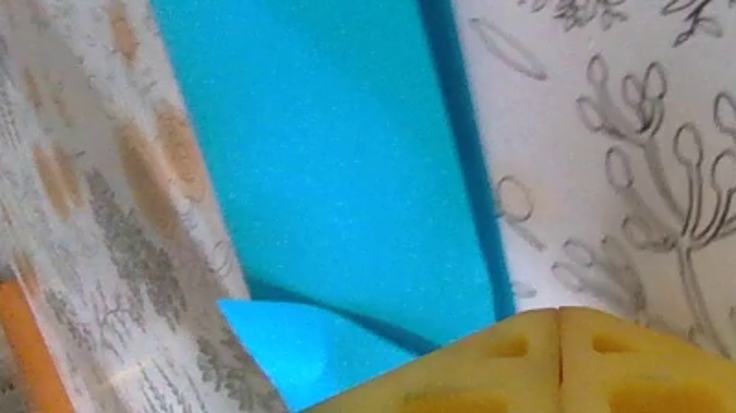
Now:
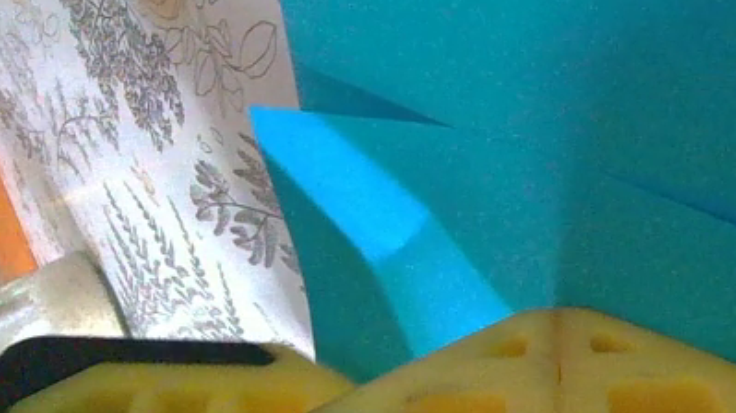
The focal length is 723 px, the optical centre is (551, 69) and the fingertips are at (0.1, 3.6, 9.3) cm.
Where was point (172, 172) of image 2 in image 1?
[183, 347]
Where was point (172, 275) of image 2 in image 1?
out of view
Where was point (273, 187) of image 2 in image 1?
[244, 350]
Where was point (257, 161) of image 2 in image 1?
[232, 333]
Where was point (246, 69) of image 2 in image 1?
[217, 271]
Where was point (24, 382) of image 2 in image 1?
out of view
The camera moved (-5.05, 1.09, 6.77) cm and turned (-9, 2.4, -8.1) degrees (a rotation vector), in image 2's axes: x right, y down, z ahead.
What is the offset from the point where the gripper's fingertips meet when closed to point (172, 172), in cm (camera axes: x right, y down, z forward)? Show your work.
In image 1: (183, 347)
Lens distortion: small, but there's too little parallax to triangulate reliably
Depth ≈ 19.3 cm
Right of the camera = (x − centre x) × depth ÷ focal length = (172 − 551) × 19.3 ÷ 723 = -10.1 cm
Down from the camera = (y − centre y) × depth ÷ focal length = (172 − 69) × 19.3 ÷ 723 = 2.7 cm
Offset = (right, down, depth) − fingertips = (-10.1, 2.7, 19.3) − (0.1, 3.6, 9.3) = (-10.2, -0.9, 10.0) cm
If I closed now, would that point be between the fingertips? no
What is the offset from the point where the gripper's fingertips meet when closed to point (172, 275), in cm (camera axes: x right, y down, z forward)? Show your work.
In image 1: out of view, so can't triangulate
Depth ≈ 22.7 cm
Right of the camera ≈ -12.0 cm
Down from the camera ≈ 6.6 cm
Offset = (right, down, depth) − fingertips = (-12.0, 6.6, 22.7) − (0.1, 3.6, 9.3) = (-12.1, 3.0, 13.4) cm
If I closed now, would that point be between the fingertips? no
